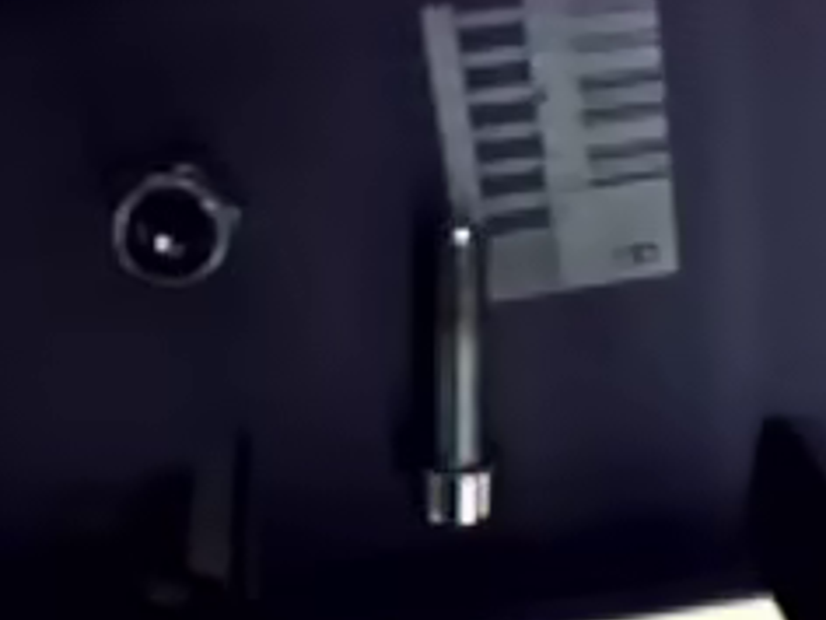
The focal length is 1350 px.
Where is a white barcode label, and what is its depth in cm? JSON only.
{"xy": [547, 68], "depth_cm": 19.8}
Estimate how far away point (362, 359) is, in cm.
22.2
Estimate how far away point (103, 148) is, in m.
0.207
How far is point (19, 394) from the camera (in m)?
0.226
